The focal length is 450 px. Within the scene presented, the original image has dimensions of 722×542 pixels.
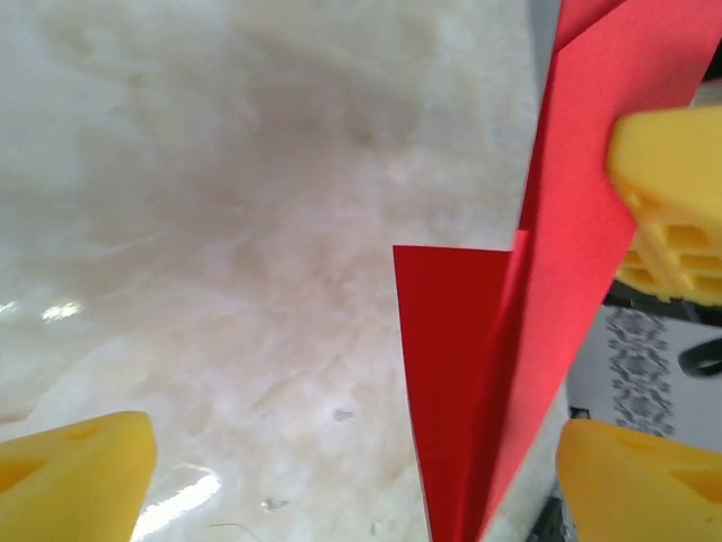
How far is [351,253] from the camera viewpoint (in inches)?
9.36

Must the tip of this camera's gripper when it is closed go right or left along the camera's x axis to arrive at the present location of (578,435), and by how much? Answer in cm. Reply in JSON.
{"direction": "right", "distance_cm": 4.3}

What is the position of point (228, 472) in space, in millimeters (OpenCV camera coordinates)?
(-48, 76, 171)

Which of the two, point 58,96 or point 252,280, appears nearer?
point 58,96

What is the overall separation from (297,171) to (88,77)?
9.2 cm

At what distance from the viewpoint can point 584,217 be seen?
94mm

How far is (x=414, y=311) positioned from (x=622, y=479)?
5.1 centimetres

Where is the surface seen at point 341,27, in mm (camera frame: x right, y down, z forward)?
(-7, -135, 242)

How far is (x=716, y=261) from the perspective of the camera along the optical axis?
0.11 m

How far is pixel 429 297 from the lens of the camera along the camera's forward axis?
10.2 cm

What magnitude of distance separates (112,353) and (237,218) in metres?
0.07

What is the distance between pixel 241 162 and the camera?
184 mm

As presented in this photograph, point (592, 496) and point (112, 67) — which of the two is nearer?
point (592, 496)

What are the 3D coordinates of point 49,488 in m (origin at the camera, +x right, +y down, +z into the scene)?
(-0.044, 0.031, 0.063)

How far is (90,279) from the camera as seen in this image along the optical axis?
0.14 meters

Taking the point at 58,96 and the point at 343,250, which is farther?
the point at 343,250

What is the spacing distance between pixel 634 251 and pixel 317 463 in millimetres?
160

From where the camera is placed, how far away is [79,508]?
70mm

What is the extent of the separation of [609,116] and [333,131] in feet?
0.52

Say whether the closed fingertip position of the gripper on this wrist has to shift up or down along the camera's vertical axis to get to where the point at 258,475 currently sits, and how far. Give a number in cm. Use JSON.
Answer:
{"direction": "down", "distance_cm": 4.8}

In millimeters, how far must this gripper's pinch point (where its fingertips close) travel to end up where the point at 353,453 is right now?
147

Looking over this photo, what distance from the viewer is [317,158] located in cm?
22.1

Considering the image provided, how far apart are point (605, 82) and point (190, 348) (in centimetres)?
14.8

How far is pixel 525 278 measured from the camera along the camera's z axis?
0.09 m

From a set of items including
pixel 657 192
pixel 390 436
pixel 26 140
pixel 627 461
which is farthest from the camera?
pixel 390 436

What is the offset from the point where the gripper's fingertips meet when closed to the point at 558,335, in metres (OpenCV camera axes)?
(0.043, -0.021, 0.001)

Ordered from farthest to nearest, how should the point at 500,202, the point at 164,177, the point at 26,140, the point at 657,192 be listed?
the point at 500,202
the point at 164,177
the point at 26,140
the point at 657,192
